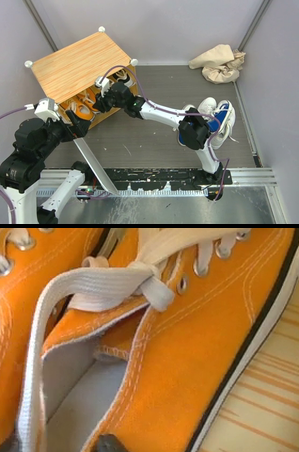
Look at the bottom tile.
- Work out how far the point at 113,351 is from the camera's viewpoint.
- 16.7 centimetres.
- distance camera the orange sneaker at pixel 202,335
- 17.6 centimetres.
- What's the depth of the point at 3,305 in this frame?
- 16.0 centimetres.
